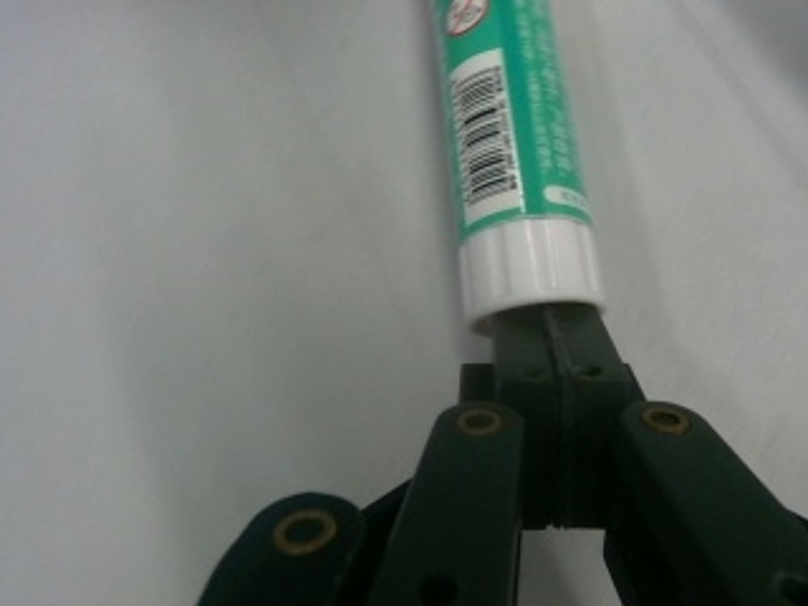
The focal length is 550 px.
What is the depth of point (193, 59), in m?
0.14
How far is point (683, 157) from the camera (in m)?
0.12
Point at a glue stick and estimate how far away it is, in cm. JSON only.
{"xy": [528, 258], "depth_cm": 9.0}
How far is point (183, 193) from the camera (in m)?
0.13
